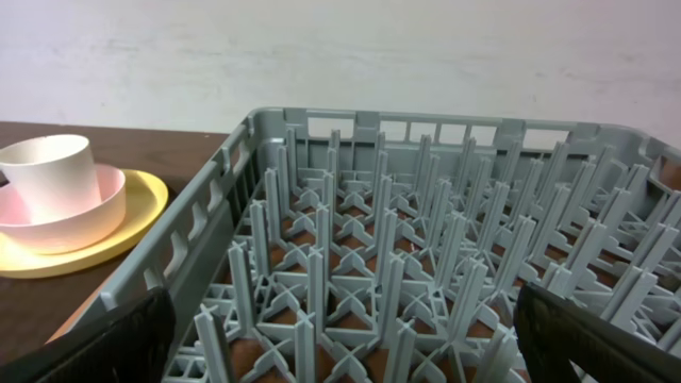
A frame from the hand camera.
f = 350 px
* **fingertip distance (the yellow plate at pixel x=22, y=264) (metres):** 0.37
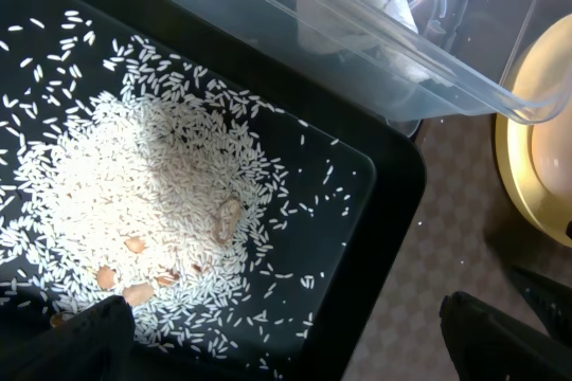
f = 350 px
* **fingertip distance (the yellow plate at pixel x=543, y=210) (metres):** 0.27
